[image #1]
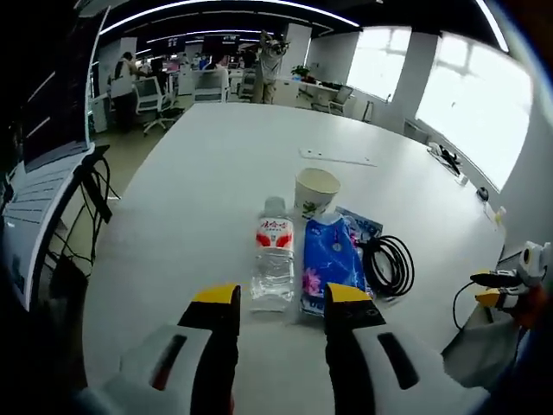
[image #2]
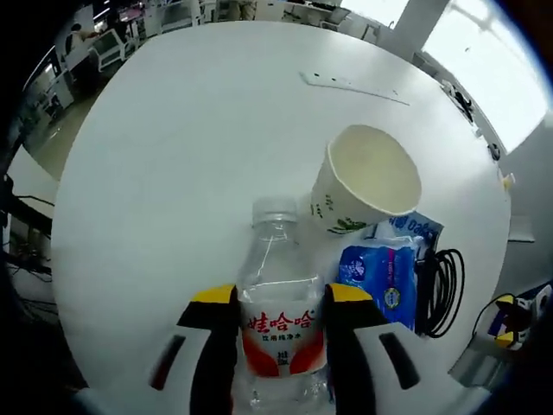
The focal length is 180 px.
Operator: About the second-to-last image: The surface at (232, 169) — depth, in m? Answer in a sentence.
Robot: The depth is 0.406 meters.
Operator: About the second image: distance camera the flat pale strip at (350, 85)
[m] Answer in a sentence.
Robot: The depth is 0.290 meters.
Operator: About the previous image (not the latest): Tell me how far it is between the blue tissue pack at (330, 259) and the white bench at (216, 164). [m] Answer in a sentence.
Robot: It's about 0.331 meters.
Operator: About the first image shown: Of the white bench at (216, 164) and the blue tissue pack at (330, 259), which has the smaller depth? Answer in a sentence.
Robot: The blue tissue pack sits closer.
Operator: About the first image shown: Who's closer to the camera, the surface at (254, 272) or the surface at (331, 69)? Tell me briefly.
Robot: Should be the surface at (254, 272).
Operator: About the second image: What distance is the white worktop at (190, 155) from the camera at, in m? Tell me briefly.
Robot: Maybe 0.175 meters.
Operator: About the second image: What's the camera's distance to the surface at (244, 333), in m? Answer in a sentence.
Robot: It's 0.084 meters away.
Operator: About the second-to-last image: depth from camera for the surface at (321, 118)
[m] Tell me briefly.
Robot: 0.882 meters.
